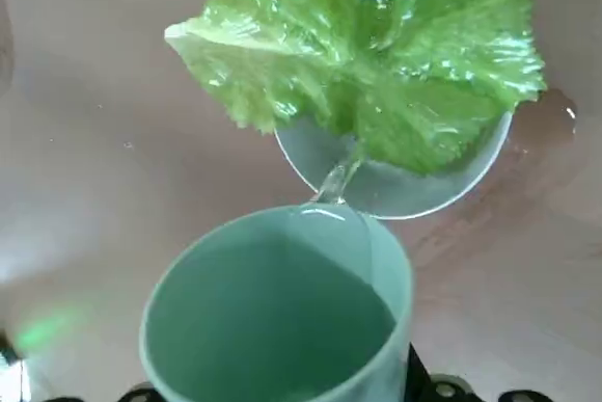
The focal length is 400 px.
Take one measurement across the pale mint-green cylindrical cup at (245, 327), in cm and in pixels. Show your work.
Real size ≈ 6.9 cm
Endpoints: (141, 327), (408, 327)
Apparent size = 408 − 141 = 267 px
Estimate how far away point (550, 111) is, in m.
0.20
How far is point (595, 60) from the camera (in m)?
0.18
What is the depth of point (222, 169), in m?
0.31
